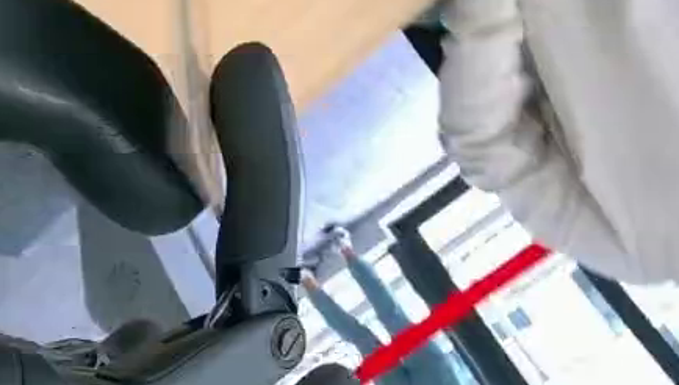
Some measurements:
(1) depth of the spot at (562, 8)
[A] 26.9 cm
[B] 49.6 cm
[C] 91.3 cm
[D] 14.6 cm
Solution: [C]
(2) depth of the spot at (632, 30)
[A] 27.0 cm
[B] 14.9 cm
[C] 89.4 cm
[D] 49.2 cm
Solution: [C]
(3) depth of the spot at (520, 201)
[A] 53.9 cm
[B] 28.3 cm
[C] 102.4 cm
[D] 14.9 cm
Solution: [C]
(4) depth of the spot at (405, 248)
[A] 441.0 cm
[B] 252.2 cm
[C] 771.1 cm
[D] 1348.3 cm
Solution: [A]
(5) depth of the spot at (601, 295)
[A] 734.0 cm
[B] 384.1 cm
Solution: [B]
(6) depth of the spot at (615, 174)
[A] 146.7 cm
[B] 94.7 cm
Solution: [B]
